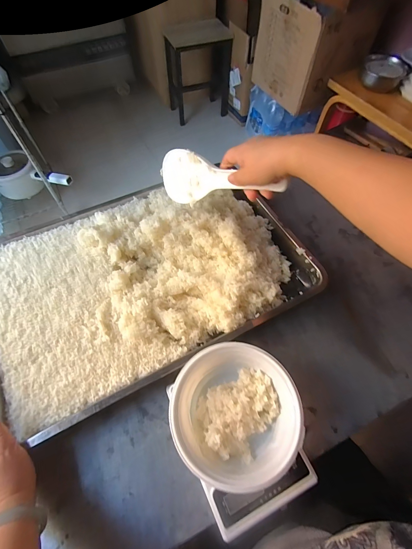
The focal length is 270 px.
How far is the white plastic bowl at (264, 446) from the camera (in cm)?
37.1
